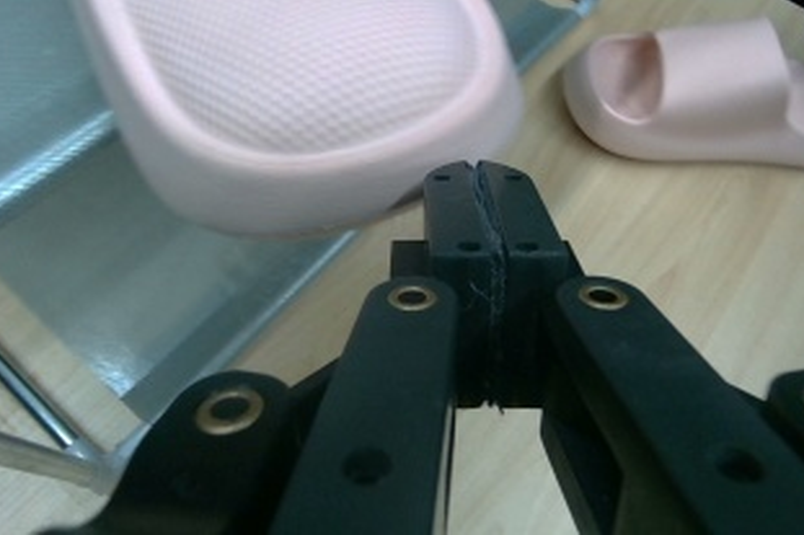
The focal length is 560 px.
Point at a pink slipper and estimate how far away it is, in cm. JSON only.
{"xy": [678, 94], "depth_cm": 36.2}
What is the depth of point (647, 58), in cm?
41.0
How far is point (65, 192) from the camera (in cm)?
33.3
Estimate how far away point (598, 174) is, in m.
0.393
